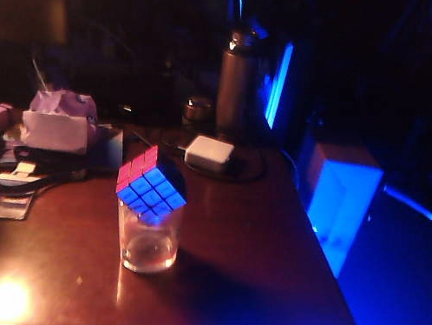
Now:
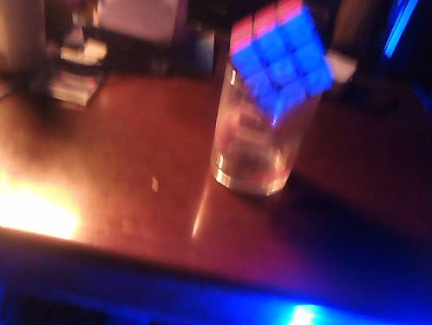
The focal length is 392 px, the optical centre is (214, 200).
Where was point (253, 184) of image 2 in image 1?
[151, 266]
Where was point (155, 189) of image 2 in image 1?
[79, 283]
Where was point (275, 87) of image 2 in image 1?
[149, 206]
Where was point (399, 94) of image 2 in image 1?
[271, 160]
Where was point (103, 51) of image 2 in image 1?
[32, 165]
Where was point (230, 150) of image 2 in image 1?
[131, 245]
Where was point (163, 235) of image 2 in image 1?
[87, 317]
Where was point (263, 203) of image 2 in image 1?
[159, 280]
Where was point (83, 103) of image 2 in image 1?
[21, 217]
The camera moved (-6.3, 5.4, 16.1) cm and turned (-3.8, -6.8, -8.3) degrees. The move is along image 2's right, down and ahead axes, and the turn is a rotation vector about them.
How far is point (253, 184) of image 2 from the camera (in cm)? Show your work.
In image 1: (151, 266)
Lens distortion: small
Without the rotation = (151, 266) rotated by (3.8, 6.8, 8.3) degrees = (191, 233)
Parallax in x = 191 - 253 = -62 px
Pixels from centre = 191 - 214 = -23 px
Depth = (focal length * move right - pixels from centre * move ahead) / parallax = (392 * (-6.3) - (-23) * 16.1) / (-62) = (-2469.6 - (-370.3)) / (-62) = -2099.3 / (-62) = 33.9 cm
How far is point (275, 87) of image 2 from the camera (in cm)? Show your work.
In image 1: (149, 206)
Lens distortion: small
Without the rotation = (149, 206) rotated by (3.8, 6.8, 8.3) degrees = (198, 174)
Parallax in y = 174 - 87 = 87 px
Pixels from centre = 174 - 200 = -26 px
Depth = (focal length * move down - pixels from centre * move ahead) / parallax = (392 * 5.4 - (-26) * 16.1) / 87 = (2116.8 - (-418.6)) / 87 = 2535.4 / 87 = 29.1 cm
